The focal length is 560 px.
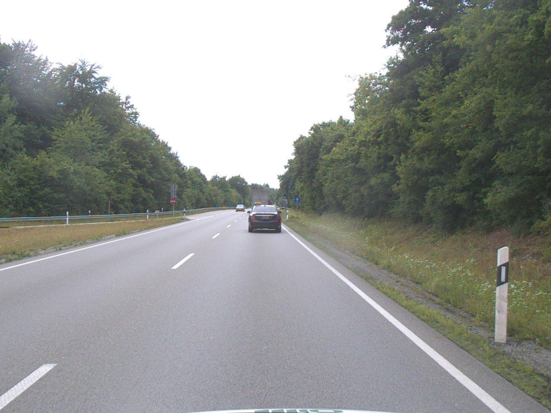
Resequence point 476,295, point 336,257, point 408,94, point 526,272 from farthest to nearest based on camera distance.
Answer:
point 408,94
point 336,257
point 526,272
point 476,295

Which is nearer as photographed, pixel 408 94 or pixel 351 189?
pixel 408 94

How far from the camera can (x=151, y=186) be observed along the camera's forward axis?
252 ft

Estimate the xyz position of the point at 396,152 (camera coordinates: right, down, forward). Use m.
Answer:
(5.39, -2.29, 24.74)

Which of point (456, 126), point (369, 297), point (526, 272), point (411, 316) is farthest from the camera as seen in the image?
point (456, 126)

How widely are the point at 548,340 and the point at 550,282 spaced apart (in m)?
5.28

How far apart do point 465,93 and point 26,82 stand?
66.9 meters

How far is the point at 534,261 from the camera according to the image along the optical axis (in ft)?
43.9

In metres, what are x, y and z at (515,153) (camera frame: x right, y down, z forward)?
(6.42, -1.35, 14.99)

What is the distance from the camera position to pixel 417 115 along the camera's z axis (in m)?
22.5

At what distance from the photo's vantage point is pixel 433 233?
72.9ft

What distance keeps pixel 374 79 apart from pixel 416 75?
4.46 m

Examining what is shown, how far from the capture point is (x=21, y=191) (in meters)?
53.2

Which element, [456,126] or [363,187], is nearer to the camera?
[456,126]

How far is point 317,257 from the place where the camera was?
16.6 meters

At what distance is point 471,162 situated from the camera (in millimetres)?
18457

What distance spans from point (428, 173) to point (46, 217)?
40.4 meters

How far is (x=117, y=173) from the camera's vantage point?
68.3 metres

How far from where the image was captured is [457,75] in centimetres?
1956

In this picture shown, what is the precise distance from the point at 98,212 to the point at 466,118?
54.3 meters

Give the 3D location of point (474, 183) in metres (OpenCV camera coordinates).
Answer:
(6.83, -0.74, 19.21)

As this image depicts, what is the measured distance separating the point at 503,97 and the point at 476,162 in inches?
156

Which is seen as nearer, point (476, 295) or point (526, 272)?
point (476, 295)
